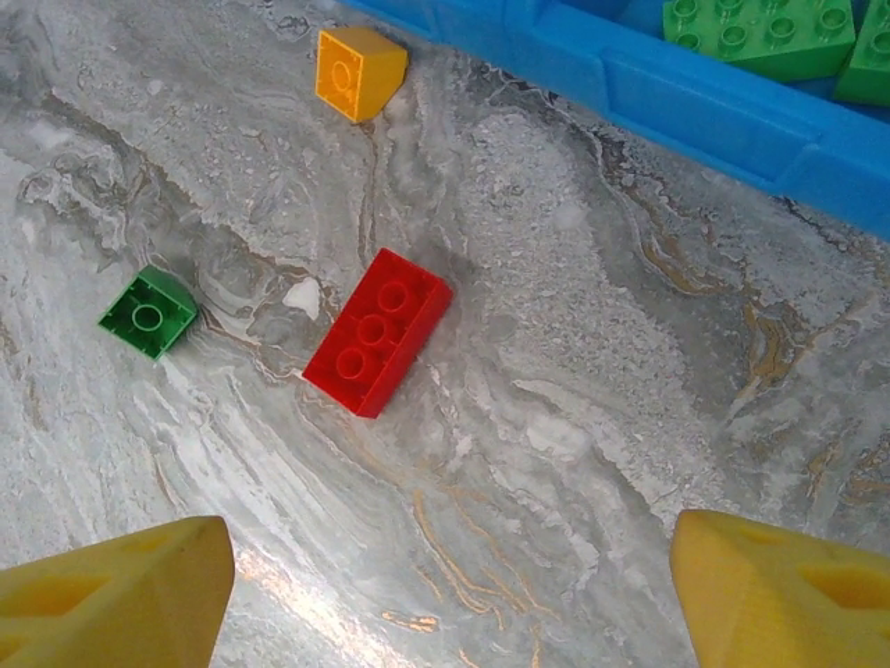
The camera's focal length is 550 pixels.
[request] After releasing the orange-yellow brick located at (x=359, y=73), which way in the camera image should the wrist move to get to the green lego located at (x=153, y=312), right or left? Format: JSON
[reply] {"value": "left"}
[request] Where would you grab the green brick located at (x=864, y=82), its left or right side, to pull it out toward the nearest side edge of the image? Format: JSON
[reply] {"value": "right"}
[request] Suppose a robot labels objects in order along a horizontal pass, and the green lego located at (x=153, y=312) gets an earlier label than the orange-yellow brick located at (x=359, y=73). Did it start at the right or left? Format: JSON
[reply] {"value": "left"}
